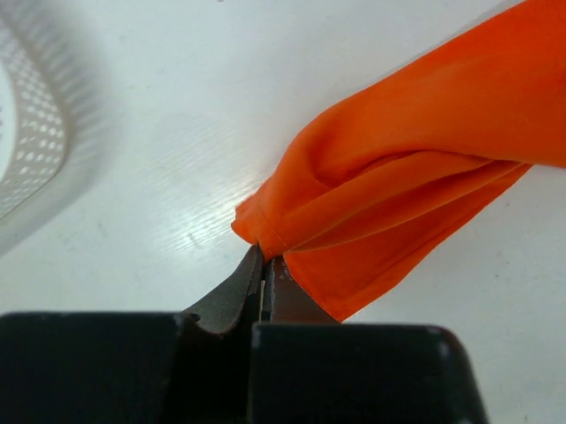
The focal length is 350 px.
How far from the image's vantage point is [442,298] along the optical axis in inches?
11.57

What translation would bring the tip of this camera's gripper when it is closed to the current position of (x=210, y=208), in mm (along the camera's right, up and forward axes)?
(-56, 23, 156)

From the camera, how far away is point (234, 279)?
0.343ft

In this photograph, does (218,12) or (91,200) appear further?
(91,200)

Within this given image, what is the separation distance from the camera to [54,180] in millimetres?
317

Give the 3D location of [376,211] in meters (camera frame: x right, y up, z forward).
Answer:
(0.064, 0.002, 0.234)

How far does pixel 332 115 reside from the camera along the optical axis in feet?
0.81

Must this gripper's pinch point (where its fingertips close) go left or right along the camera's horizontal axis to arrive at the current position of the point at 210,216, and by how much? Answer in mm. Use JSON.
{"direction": "left", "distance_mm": 57}

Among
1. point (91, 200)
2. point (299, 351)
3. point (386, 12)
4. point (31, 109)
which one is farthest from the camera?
point (91, 200)

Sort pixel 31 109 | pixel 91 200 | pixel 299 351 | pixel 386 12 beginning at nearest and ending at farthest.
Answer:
pixel 299 351 → pixel 31 109 → pixel 386 12 → pixel 91 200

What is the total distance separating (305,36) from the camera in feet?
0.95

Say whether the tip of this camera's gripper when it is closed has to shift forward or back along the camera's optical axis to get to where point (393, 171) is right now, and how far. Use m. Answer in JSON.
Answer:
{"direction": "forward", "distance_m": 0.074}

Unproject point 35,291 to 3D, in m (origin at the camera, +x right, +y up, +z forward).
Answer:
(-0.234, -0.073, 0.325)

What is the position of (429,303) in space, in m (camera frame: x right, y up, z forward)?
(0.127, -0.076, 0.295)

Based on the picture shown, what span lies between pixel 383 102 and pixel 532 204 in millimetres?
155

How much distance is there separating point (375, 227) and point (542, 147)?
138 mm

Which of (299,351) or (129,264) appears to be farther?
(129,264)

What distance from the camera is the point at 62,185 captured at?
12.45 inches

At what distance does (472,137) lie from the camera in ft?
0.77

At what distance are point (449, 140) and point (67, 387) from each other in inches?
9.81

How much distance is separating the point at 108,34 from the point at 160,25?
49 millimetres

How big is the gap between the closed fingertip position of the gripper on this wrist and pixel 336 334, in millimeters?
117

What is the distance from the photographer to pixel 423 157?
23.0 centimetres

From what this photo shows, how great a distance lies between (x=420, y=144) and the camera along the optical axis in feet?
0.75

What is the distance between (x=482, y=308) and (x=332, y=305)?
0.13m

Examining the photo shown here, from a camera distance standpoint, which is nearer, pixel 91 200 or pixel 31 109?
pixel 31 109

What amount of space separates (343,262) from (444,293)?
0.308 ft
